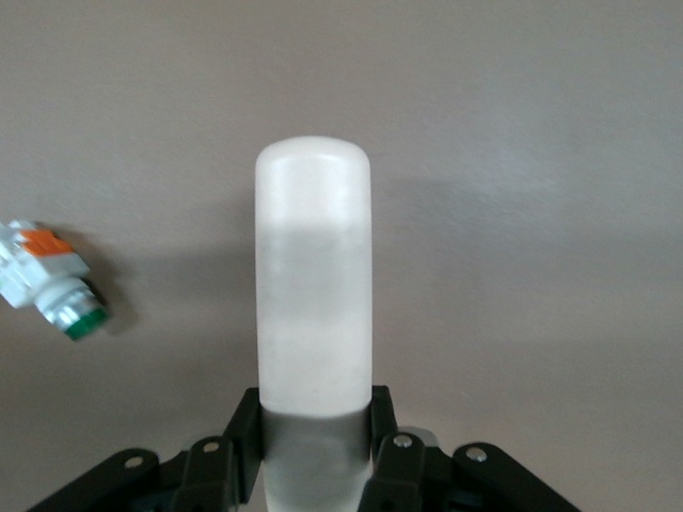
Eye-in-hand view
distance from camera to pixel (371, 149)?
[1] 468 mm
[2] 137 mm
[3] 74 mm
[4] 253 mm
[4]
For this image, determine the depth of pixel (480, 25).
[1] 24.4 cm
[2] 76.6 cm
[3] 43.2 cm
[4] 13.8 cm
[1]
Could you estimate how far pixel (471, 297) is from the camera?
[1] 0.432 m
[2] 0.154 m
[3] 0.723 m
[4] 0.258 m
[4]
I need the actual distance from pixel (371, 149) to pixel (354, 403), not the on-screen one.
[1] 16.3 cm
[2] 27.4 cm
[1]
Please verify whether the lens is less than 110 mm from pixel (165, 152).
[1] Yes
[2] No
[2]
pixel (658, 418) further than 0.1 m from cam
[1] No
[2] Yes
[2]
